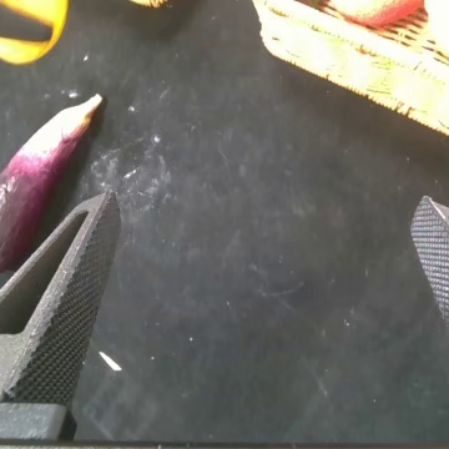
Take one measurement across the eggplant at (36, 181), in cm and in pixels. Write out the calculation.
Real size ~ 4.2 cm
Opposite edges: (5, 166), (53, 190)
Apparent size = sqrt((53 - 5)**2 + (190 - 166)**2) = 54 px
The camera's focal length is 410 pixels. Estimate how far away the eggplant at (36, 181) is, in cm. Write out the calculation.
Distance = focal length * real size / apparent size = 410 * 4.2 / 54 = 31.9 cm
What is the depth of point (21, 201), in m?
0.324
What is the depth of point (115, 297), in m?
0.319
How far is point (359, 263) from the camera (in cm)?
26.8
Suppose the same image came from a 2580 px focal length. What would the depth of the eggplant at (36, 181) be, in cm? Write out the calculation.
Distance = focal length * real size / apparent size = 2580 * 4.2 / 54 = 200.7 cm
